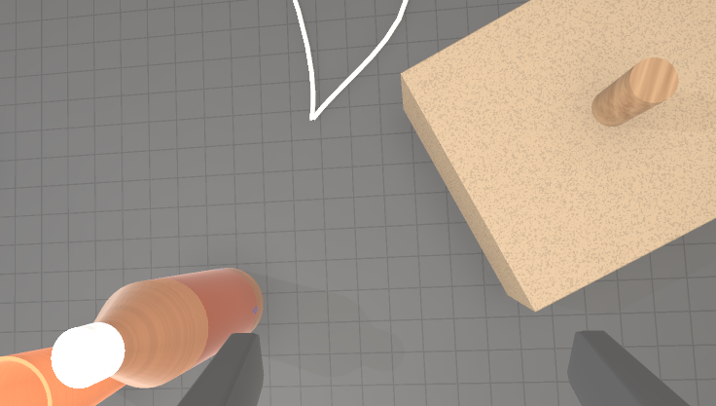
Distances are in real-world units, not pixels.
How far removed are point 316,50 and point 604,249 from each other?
0.948 feet

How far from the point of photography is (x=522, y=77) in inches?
11.22

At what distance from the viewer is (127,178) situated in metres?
0.409

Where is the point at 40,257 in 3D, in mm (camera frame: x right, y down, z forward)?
(-299, 52, 415)

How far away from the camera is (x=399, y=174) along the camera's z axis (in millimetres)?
376

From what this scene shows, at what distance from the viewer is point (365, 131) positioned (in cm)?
38.3

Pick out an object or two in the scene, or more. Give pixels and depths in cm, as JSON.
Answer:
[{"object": "box", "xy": [583, 172], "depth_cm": 27.5}, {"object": "cylinder", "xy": [635, 92], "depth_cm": 22.7}, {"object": "bottle", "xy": [159, 328], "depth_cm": 24.9}, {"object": "cup", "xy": [20, 400], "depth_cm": 33.0}]

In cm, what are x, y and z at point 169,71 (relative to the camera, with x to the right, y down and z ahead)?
(-17.6, -12.4, 41.3)

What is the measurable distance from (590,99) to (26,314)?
0.514 metres

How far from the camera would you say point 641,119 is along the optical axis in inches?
10.74

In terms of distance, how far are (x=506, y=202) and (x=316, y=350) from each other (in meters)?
0.210

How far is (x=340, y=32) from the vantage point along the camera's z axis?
394 millimetres

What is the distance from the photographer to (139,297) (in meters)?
0.257

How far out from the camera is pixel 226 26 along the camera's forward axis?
16.09 inches

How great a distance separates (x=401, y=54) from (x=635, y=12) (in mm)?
180
